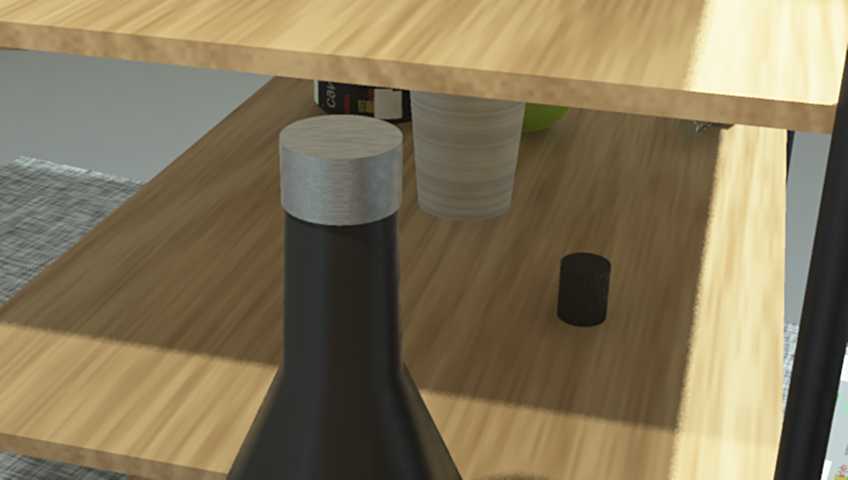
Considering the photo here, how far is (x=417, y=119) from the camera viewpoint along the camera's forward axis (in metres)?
0.600

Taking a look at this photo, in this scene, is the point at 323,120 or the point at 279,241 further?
the point at 279,241

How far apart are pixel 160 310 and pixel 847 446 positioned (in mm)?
359

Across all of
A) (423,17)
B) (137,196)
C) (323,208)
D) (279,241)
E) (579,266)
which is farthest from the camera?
(137,196)

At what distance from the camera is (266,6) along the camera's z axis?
1.295 ft

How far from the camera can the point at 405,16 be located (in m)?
0.388

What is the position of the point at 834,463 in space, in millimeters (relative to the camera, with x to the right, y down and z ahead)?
(206, 112, 639)

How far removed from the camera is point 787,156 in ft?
2.524

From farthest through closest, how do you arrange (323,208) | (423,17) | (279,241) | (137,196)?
(137,196) → (279,241) → (423,17) → (323,208)

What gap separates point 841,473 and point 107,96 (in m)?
2.827

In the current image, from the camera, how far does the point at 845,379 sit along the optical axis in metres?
0.712

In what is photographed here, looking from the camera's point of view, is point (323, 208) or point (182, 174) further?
point (182, 174)

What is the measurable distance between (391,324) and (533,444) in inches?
5.48

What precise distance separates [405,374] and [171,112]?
2.884m

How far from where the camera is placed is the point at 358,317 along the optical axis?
1.031 ft

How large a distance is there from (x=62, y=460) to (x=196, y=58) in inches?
6.39

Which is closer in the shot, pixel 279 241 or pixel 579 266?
pixel 579 266

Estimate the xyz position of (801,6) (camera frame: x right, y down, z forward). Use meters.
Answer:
(0.121, -0.075, 0.408)

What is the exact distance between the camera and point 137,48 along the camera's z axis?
0.366 meters

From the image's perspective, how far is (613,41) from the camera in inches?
14.51

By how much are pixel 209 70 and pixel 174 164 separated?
2.834m

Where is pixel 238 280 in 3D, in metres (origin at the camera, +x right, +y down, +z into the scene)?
(-0.080, 0.018, 0.550)

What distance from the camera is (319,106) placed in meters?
0.739
